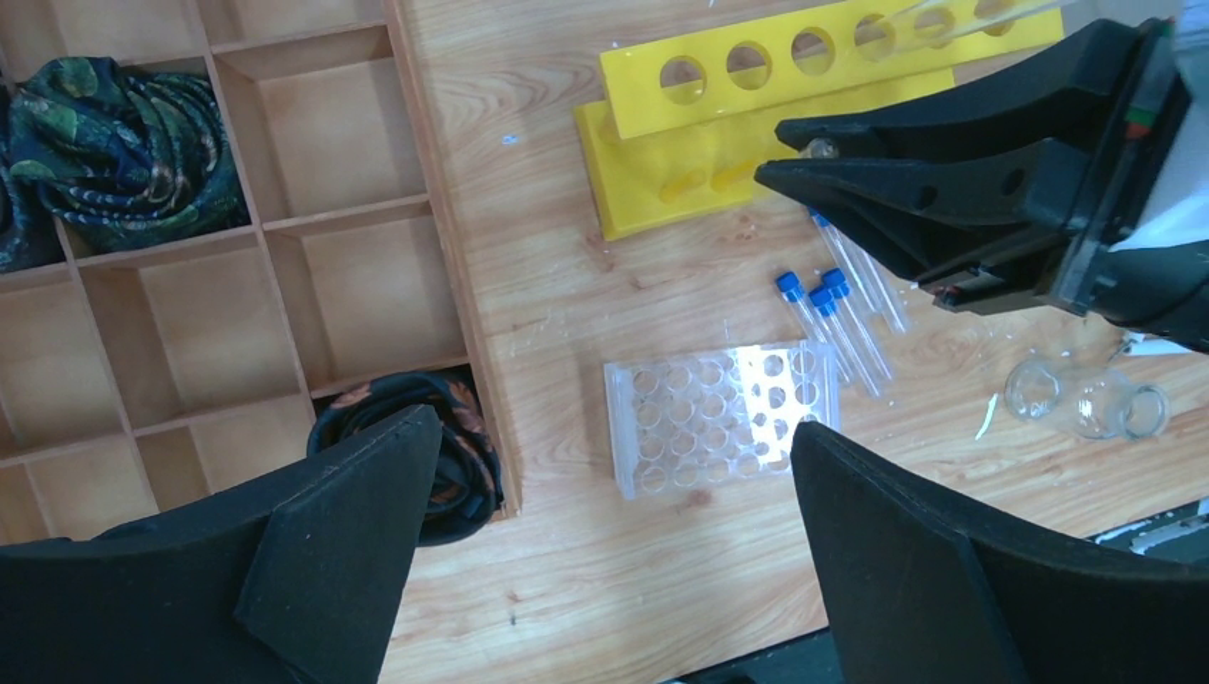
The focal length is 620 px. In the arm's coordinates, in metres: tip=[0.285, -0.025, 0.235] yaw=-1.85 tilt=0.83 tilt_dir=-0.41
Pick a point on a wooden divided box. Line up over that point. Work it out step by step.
Wooden divided box: at (178, 342)
Spot straight below the gripper: (564, 358)
Gap right in the picture: about -0.212 m
Gap up in the picture: about 0.008 m
Picture right, in the arm's axes = (cos(yaw), sin(yaw)) = (cos(-1.85), sin(-1.85)) = (-0.276, -0.961)
Picture up, in the arm's axes = (-sin(yaw), cos(yaw)) = (0.961, -0.276)
Move = gap right * picture right + gap up * picture up = -0.212 * (-0.276, -0.961) + 0.008 * (0.961, -0.276) = (0.066, 0.202) m
Goal = tip + move = (0.285, -0.025) + (0.066, 0.202) = (0.351, 0.177) m
Distance to move = sqrt(0.066^2 + 0.202^2) = 0.213 m
Lined up before the move (within 0.02 m)? 0.213 >= 0.02, so no
